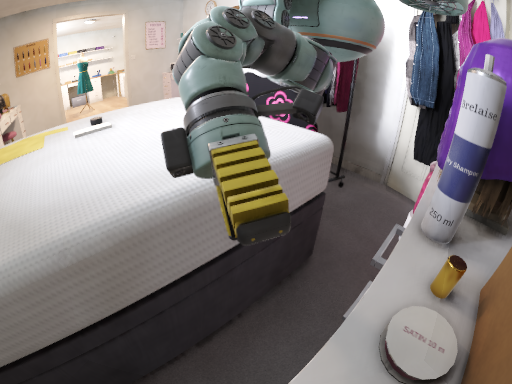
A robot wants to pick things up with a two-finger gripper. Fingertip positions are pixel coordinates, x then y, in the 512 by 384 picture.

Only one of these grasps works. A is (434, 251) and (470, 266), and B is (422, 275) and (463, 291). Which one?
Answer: B

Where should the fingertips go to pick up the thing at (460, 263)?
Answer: [[428, 271], [459, 295]]

